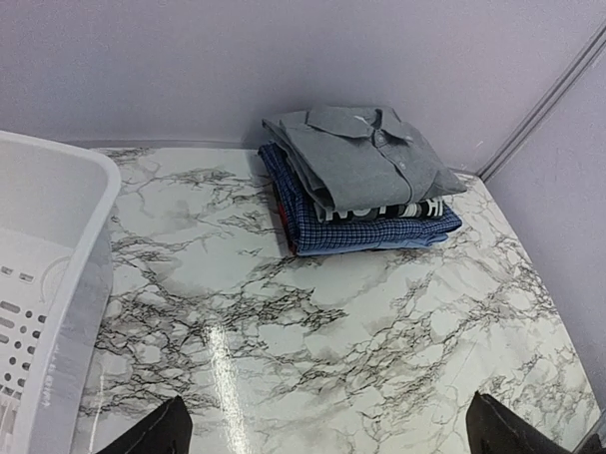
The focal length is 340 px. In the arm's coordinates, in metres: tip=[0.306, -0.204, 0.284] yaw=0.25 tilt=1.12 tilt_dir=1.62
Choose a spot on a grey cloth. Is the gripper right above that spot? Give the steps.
Grey cloth: pixel (357, 159)
Going straight down, the gripper lands at: (228, 447)
Error right in the picture ≈ 0.101 m
Error up in the picture ≈ 0.333 m
Picture right, in the arm's axes = (cos(yaw), sin(yaw)) = (cos(0.25), sin(0.25)) = (0.969, 0.247)
Picture up, in the arm's axes = (-sin(yaw), cos(yaw)) = (-0.247, 0.969)
Move = error right × picture right + error up × picture up = 0.101 × (0.969, 0.247) + 0.333 × (-0.247, 0.969) = (0.016, 0.348) m
Goal = tip + move = (0.306, -0.204) + (0.016, 0.348) = (0.322, 0.144) m
Length of the move = √(0.016² + 0.348²) = 0.348 m
Lined up (within 0.02 m)? 0.348 ≥ 0.02, so no
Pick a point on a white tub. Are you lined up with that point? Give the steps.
White tub: pixel (58, 189)
Going straight down, the gripper lands at: (228, 447)
Error right in the picture ≈ -0.221 m
Error up in the picture ≈ 0.188 m
Picture right, in the arm's axes = (cos(yaw), sin(yaw)) = (cos(0.25), sin(0.25)) = (0.969, 0.247)
Picture up, in the arm's axes = (-sin(yaw), cos(yaw)) = (-0.247, 0.969)
Move = error right × picture right + error up × picture up = -0.221 × (0.969, 0.247) + 0.188 × (-0.247, 0.969) = (-0.261, 0.128) m
Goal = tip + move = (0.306, -0.204) + (-0.261, 0.128) = (0.045, -0.076) m
Length of the move = √((-0.261)² + 0.128²) = 0.291 m
Lined up (within 0.02 m)? 0.291 ≥ 0.02, so no
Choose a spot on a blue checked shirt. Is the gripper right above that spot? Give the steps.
Blue checked shirt: pixel (311, 234)
Going straight down, the gripper lands at: (228, 447)
Error right in the picture ≈ 0.065 m
Error up in the picture ≈ 0.252 m
Picture right, in the arm's axes = (cos(yaw), sin(yaw)) = (cos(0.25), sin(0.25)) = (0.969, 0.247)
Picture up, in the arm's axes = (-sin(yaw), cos(yaw)) = (-0.247, 0.969)
Move = error right × picture right + error up × picture up = 0.065 × (0.969, 0.247) + 0.252 × (-0.247, 0.969) = (0.001, 0.260) m
Goal = tip + move = (0.306, -0.204) + (0.001, 0.260) = (0.307, 0.056) m
Length of the move = √(0.001² + 0.260²) = 0.260 m
Lined up (within 0.02 m)? 0.260 ≥ 0.02, so no
